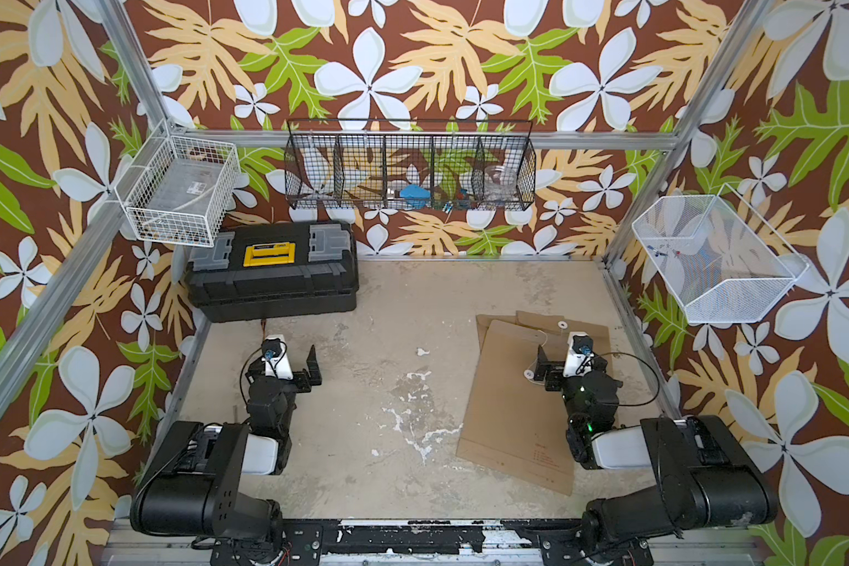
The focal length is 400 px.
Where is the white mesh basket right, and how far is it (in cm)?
(695, 241), 90.5 cm
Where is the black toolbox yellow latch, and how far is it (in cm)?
(268, 269), 97.7 cm
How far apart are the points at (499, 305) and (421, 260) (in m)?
0.28
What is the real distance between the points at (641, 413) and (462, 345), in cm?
43.4
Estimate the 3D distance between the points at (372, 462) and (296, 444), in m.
0.17
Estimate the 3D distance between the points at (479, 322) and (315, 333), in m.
0.43
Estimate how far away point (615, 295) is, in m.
1.19
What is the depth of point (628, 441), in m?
0.59
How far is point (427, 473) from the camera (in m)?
0.84
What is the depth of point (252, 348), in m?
1.03
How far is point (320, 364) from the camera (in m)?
1.01
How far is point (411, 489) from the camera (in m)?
0.82
